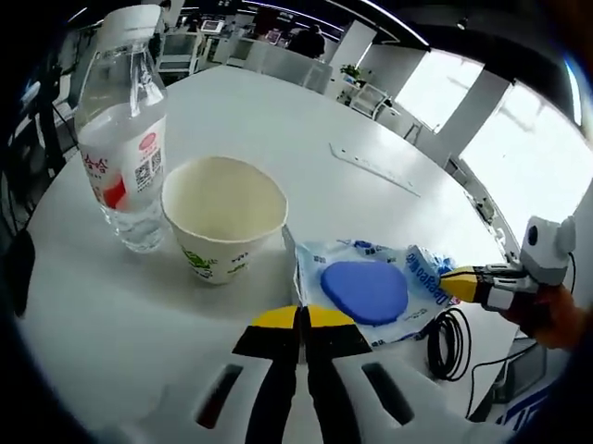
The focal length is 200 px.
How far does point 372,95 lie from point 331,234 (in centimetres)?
324.0

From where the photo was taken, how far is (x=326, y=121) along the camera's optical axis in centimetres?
51.1

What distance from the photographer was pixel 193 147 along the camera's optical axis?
0.750 ft

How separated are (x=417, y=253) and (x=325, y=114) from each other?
1.709 ft

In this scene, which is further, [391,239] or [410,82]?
[410,82]

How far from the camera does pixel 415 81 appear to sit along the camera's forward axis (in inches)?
113.65

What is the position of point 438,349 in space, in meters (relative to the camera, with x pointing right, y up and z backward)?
(0.168, -0.159, -0.156)

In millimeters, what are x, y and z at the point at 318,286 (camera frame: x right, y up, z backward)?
(14, -60, -169)

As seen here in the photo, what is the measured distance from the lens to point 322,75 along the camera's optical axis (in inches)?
30.25

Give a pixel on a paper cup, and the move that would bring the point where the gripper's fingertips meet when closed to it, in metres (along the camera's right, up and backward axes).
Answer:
(225, 215), offset (-0.056, 0.053, -0.016)

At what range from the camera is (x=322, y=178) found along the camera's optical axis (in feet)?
0.991

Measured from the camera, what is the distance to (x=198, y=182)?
114mm

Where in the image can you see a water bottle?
[123,148]

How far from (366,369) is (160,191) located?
0.150 m

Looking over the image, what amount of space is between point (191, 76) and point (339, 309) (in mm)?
719

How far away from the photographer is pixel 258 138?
30.6 cm

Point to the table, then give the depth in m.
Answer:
(278, 120), 0.382 m

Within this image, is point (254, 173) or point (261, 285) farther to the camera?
point (261, 285)

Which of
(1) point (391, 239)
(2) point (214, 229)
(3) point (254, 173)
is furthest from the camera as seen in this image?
(1) point (391, 239)

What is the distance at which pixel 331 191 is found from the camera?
0.952 ft
